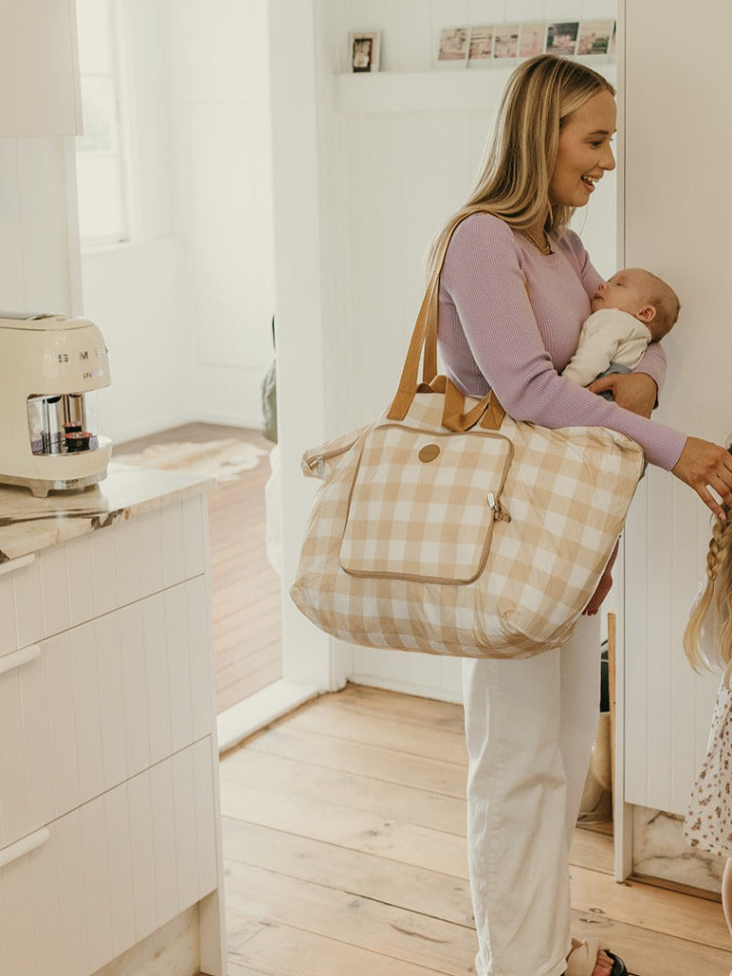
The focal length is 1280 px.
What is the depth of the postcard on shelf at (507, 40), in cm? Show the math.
Endpoints: (505, 24), (505, 60)
Actual size ~ 8.2 cm
Size in pixels = 60 - 24 = 36 px
Distance = focal length * actual size / size in pixels = 1280 * 8.2 / 36 = 291.6 cm
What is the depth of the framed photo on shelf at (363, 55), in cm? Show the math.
Endpoints: (365, 31), (365, 73)
Actual size ~ 10.1 cm
Size in pixels = 73 - 31 = 42 px
Distance = focal length * actual size / size in pixels = 1280 * 10.1 / 42 = 307.8 cm
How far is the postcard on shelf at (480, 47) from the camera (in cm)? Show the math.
Endpoints: (481, 25), (480, 62)
Actual size ~ 8.6 cm
Size in pixels = sqrt((481 - 480)**2 + (62 - 25)**2) = 37 px
Distance = focal length * actual size / size in pixels = 1280 * 8.6 / 37 = 297.5 cm
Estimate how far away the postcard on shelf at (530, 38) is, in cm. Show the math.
Endpoints: (528, 23), (528, 58)
Actual size ~ 8.1 cm
Size in pixels = 58 - 23 = 35 px
Distance = focal length * actual size / size in pixels = 1280 * 8.1 / 35 = 296.2 cm
